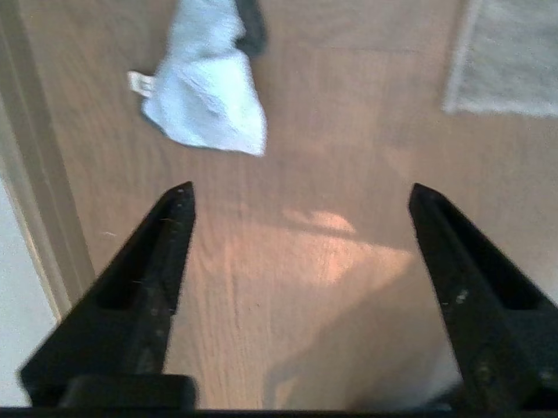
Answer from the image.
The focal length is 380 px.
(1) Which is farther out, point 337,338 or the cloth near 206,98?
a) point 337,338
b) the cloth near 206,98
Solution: a)
